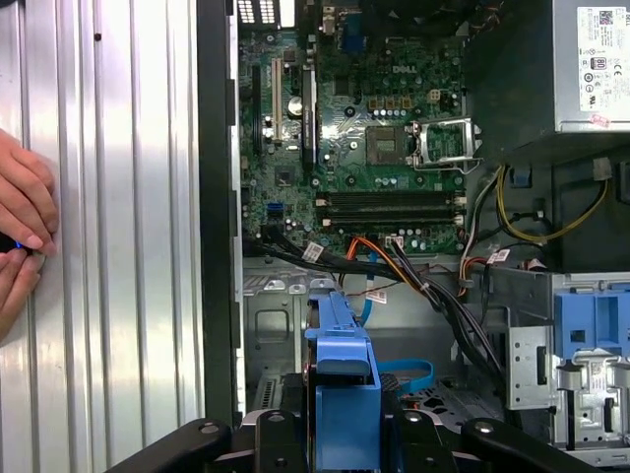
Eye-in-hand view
measured distance the spot at x=233, y=192 to the ribbed aluminium table @ x=129, y=247: 227 mm
measured depth of the spot at x=275, y=324: 435 mm
estimated depth of the spot at x=14, y=72: 426 mm
camera range to the spot at x=614, y=406: 290 mm
estimated depth of the ribbed aluminium table @ x=129, y=247: 432 mm
